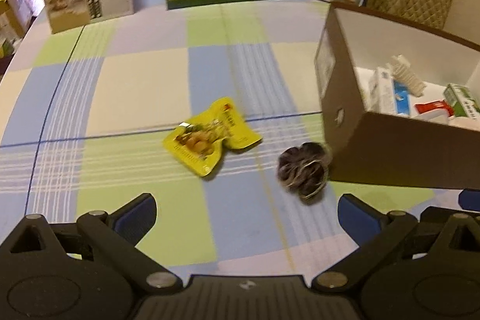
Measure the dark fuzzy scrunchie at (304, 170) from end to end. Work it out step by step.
Actual size ≈ 6.3 cm
Opposite edges: (288, 189), (321, 144)
Size in the image = √((321 − 288)² + (189 − 144)²) = 56 px
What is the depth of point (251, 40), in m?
0.510
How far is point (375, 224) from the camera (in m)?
0.098
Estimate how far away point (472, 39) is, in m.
0.746
